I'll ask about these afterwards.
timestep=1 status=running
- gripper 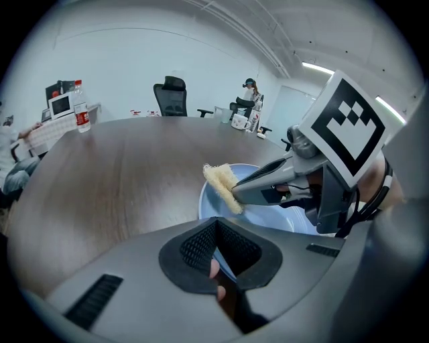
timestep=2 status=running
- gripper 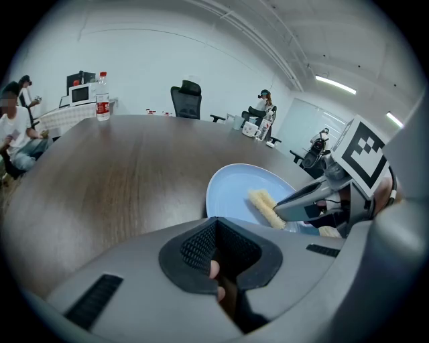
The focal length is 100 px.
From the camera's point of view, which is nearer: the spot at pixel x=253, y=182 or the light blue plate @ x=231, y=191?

The nearer one is the light blue plate @ x=231, y=191.

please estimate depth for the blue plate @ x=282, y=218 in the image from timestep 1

The blue plate @ x=282, y=218 in the image from timestep 1 sits about 17.9 cm away.

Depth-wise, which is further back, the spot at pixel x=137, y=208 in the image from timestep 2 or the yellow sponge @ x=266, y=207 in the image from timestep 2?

The yellow sponge @ x=266, y=207 in the image from timestep 2 is further.

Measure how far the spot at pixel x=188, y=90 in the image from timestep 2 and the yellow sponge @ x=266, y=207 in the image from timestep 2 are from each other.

Roughly 168.8 cm in a straight line.

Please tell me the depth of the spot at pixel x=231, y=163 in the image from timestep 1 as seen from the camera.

The spot at pixel x=231, y=163 in the image from timestep 1 sits about 30.5 cm away.

